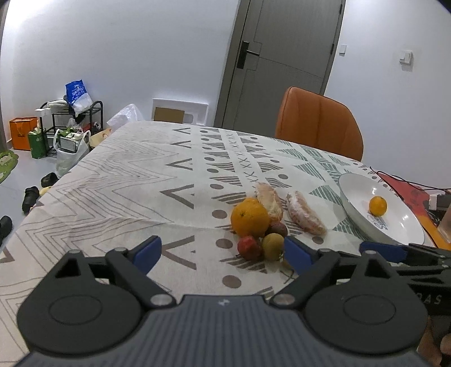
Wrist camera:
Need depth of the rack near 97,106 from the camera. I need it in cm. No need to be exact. 145 centimetres.
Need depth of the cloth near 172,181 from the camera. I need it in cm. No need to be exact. 28 centimetres.
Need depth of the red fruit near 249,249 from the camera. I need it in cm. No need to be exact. 19 centimetres.
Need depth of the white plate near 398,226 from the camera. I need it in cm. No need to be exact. 29 centimetres.
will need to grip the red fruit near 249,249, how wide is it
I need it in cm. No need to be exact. 2 centimetres.
